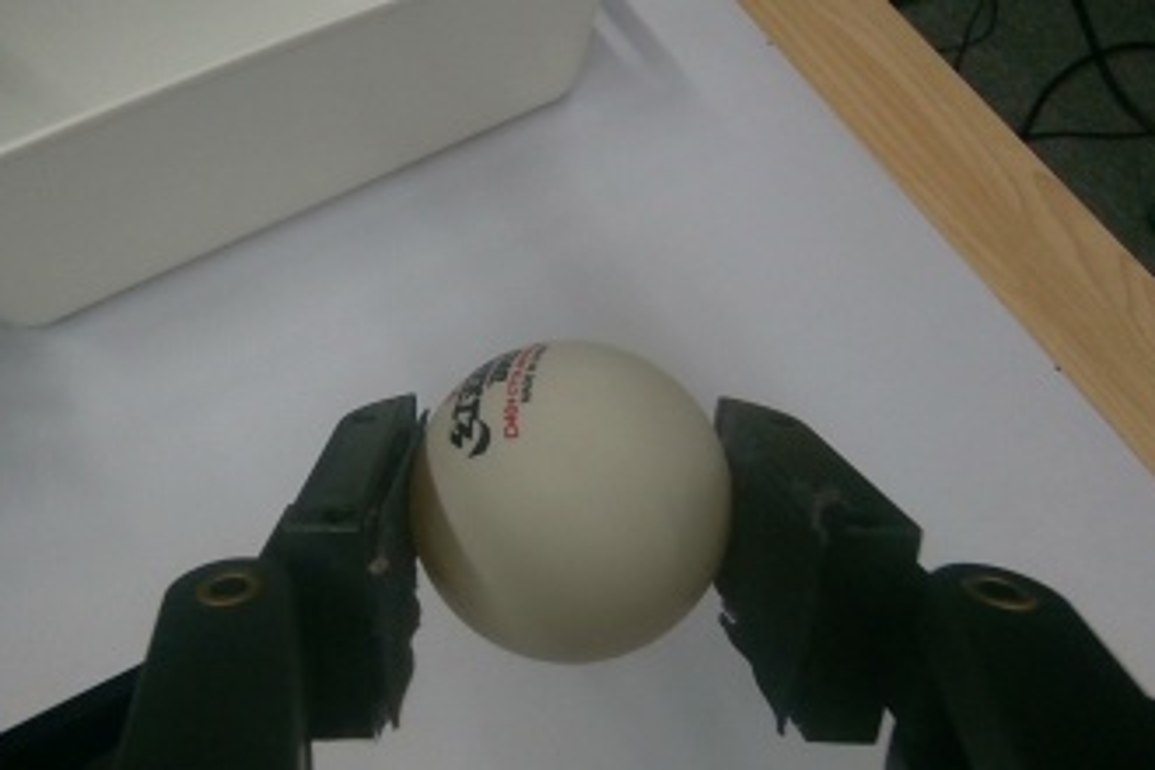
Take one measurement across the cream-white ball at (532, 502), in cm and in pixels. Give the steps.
True size ≈ 3.7 cm
Endpoints: (414, 502), (729, 502)
Size in the image = 729 − 414 = 315 px
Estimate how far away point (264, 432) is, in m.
0.29
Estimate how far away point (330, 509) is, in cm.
7.7
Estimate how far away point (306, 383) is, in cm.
29.6
